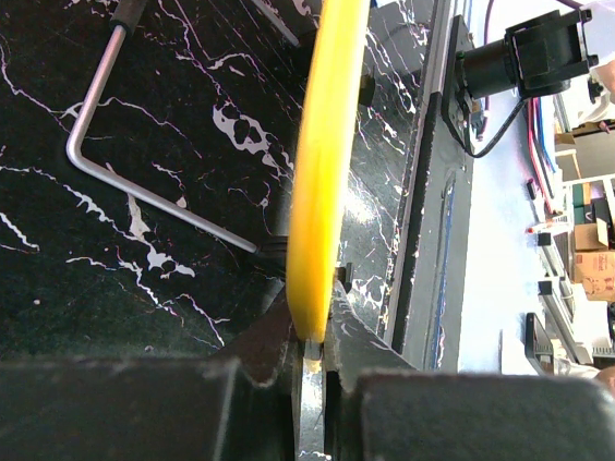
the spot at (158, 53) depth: 21.0 centimetres
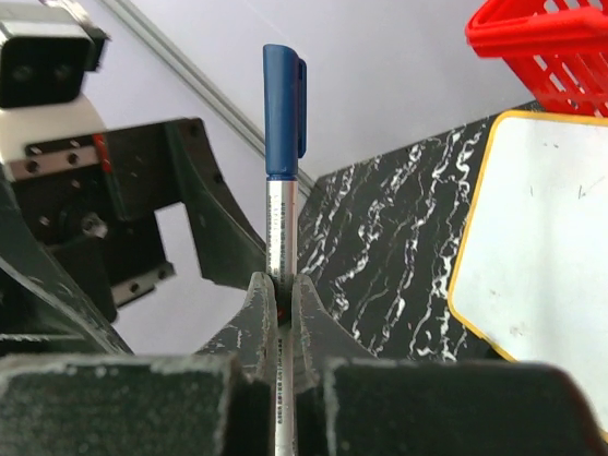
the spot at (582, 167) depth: 32.6 centimetres
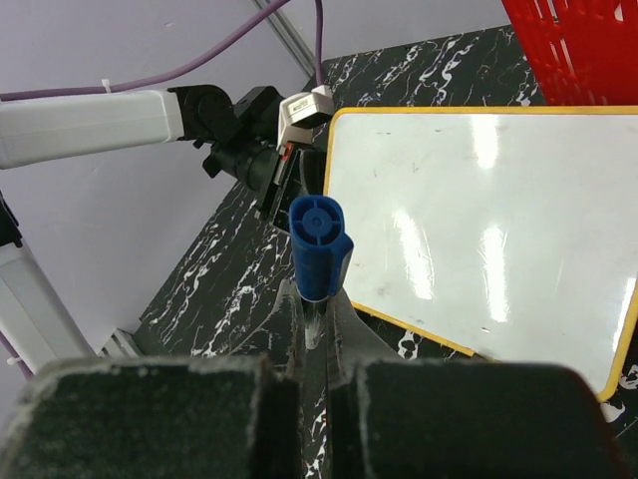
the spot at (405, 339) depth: 41.8 centimetres
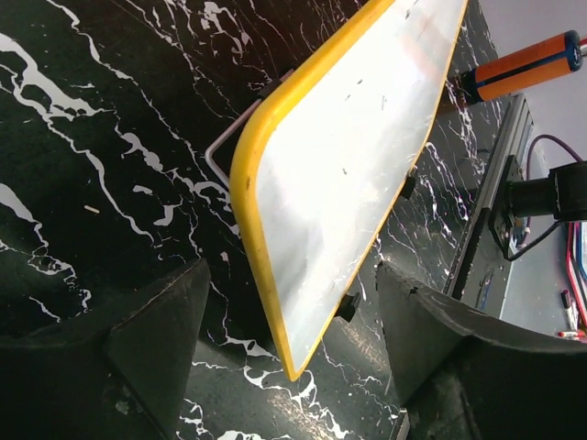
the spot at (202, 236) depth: 23.4 centimetres
